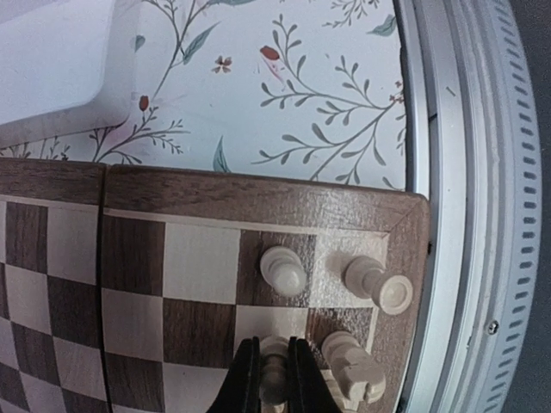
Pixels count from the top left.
How far into the scene is the metal rail @ (448,215), counting from the camera? Tell me briefly.

5.8 in from the camera.

For the log: distance between the rook @ (379,284) and the cream pawn @ (274,366)? Tell me briefly.

roughly 1.8 in

Work out how far the standing pawn @ (282,269) is from the camera's viewpoint. Tell me briefly.

4.1 in or so.

I want to know how far the cream pawn @ (274,366) is from the camera. Tell me briefly.

3.5 in from the camera.

How far off is the rook @ (379,284) from whoever took this picture? Tell me briefly.

Approximately 3.5 in.

Range to pixel (77,216)? Tell me briefly.

The camera is 4.1 in from pixel (77,216).

Looking at this photo, is pixel (252,240) farther from the camera than pixel (469,180)? True or false?

false

